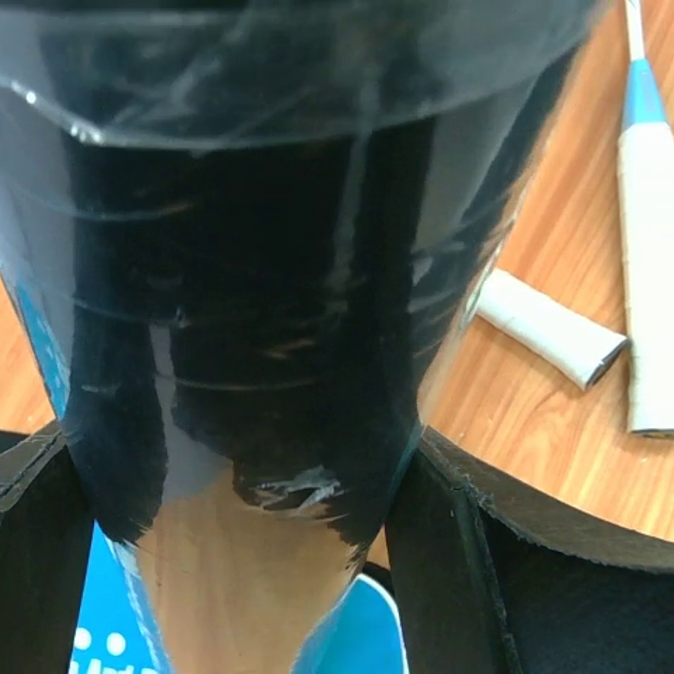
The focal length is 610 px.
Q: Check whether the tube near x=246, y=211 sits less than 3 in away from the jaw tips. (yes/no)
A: No.
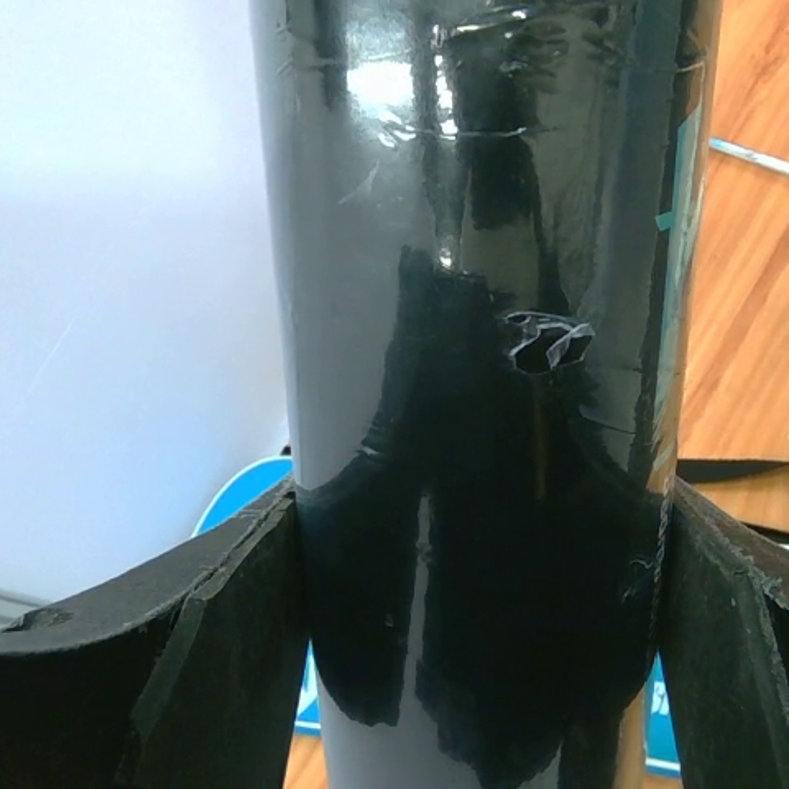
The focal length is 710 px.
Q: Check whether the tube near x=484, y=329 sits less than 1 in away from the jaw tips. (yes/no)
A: No.
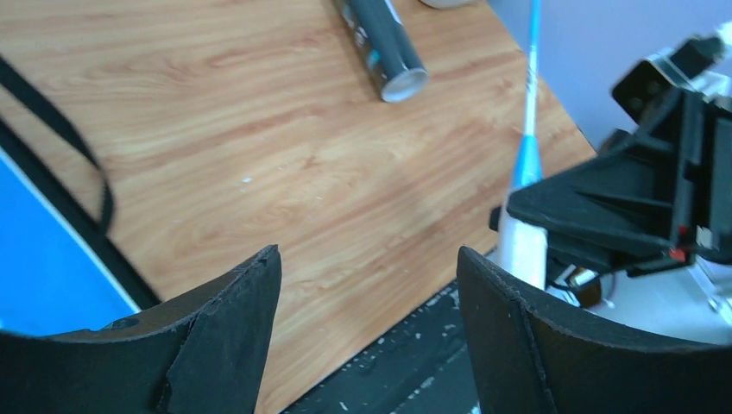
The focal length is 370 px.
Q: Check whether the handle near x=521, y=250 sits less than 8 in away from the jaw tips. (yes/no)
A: Yes.
